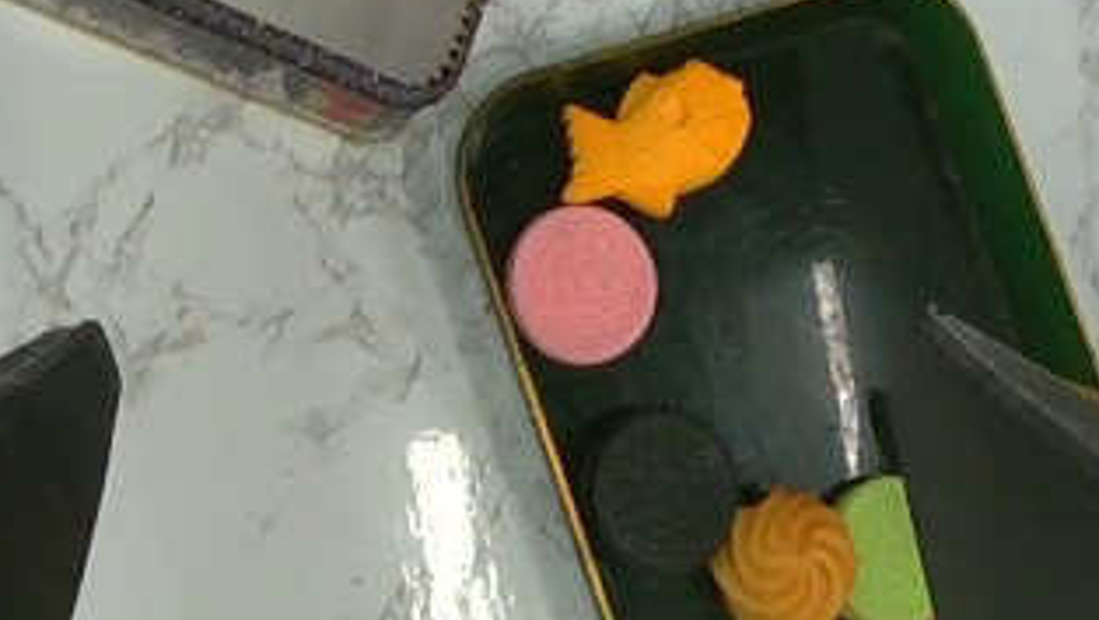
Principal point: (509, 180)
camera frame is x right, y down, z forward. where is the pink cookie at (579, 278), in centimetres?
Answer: (1.9, 2.8, 38.3)
